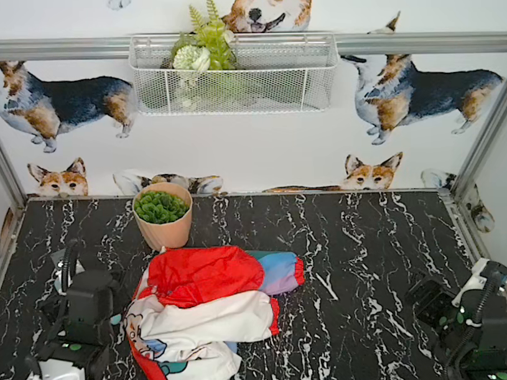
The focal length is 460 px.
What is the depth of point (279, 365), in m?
0.937
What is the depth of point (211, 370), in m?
0.858
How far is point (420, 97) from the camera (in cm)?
107.6
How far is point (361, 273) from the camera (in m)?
1.076
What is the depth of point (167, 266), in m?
1.041
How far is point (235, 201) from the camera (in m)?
1.231
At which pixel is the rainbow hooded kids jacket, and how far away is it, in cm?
(194, 306), 92.3 cm
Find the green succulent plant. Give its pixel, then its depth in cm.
(155, 208), 104.2 cm
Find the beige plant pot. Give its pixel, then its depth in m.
(160, 237), 1.054 m
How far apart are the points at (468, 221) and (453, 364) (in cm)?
72.9
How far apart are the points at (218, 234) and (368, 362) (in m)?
0.459
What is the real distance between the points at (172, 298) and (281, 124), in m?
0.497
